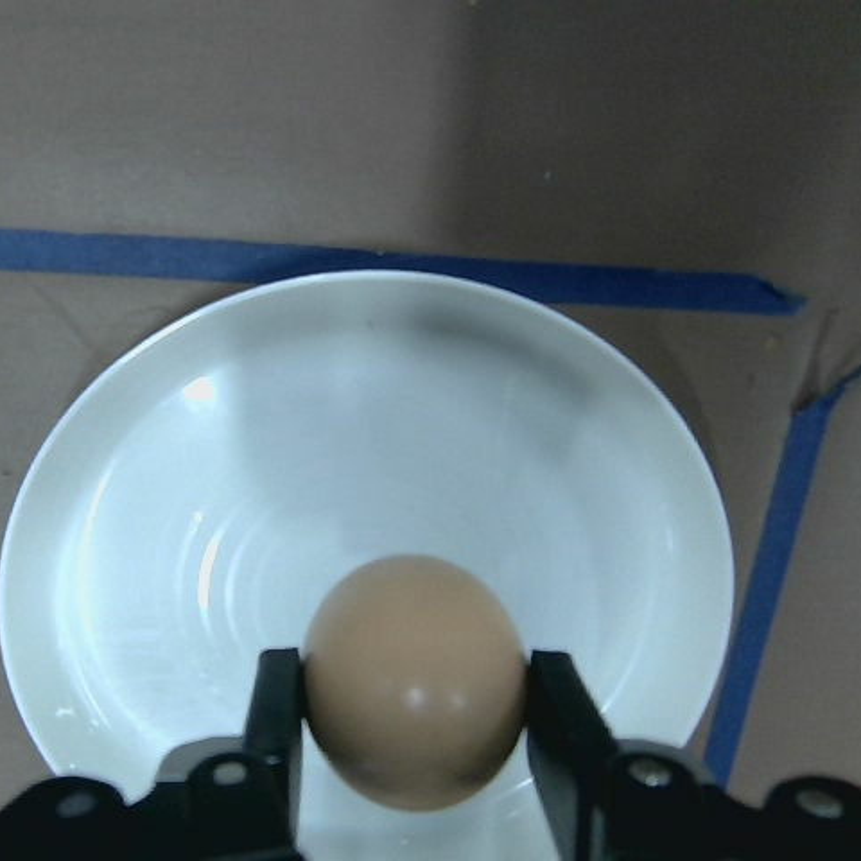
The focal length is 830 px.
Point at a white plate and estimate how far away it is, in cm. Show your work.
Pixel: (318, 426)
Opposite edges: (3, 559), (715, 486)
Apparent size = √((715 − 3)² + (559 − 486)²) = 716 px
Physical size ≈ 17.1 cm
Distance from the camera = focal length × physical size ÷ apparent size = 830 × 17.1 ÷ 716 = 19.8 cm
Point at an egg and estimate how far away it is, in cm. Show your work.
Pixel: (413, 650)
Opposite edges: (414, 556), (414, 809)
Apparent size = 809 − 556 = 253 px
Physical size ≈ 4.2 cm
Distance from the camera = focal length × physical size ÷ apparent size = 830 × 4.2 ÷ 253 = 13.8 cm
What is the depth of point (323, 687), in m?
0.138
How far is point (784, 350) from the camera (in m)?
0.198
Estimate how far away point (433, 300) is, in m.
0.185
